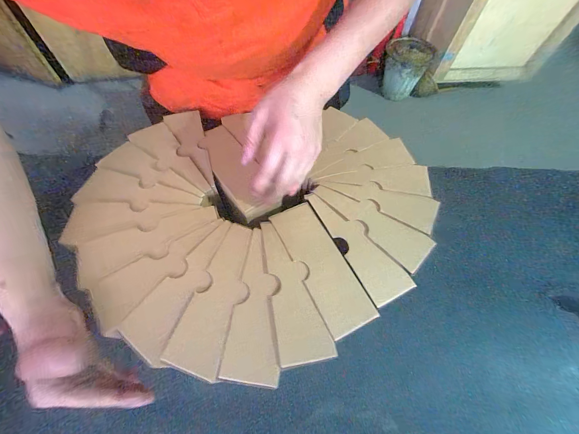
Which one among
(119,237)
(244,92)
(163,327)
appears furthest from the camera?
(244,92)

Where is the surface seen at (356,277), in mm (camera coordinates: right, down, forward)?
(77, 70, 302)

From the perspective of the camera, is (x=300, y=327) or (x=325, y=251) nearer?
(x=300, y=327)

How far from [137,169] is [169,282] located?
0.579ft

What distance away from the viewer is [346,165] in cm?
38.4

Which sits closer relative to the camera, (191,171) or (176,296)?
(176,296)

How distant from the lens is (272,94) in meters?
0.286

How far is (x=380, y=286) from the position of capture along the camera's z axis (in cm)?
29.8

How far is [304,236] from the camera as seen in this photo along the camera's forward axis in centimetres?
32.6

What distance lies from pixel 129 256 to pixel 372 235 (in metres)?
0.287

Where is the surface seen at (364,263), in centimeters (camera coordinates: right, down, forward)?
(8.9, 5.5, 31.1)

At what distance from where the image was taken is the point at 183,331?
0.265 m

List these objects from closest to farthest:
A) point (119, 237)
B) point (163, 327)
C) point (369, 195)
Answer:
point (163, 327) < point (119, 237) < point (369, 195)

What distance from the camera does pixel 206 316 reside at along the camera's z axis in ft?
0.892

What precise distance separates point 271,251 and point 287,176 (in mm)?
90

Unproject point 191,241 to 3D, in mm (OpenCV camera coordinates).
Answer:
(-117, 30, 314)

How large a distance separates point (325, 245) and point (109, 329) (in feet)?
0.807

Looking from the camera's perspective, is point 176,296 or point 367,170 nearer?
point 176,296

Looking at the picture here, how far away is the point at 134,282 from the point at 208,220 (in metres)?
0.104

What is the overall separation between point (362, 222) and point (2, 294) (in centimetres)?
37.5

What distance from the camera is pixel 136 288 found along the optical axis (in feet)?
0.933

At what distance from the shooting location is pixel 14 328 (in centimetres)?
24.2

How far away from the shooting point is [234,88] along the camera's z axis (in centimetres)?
40.8
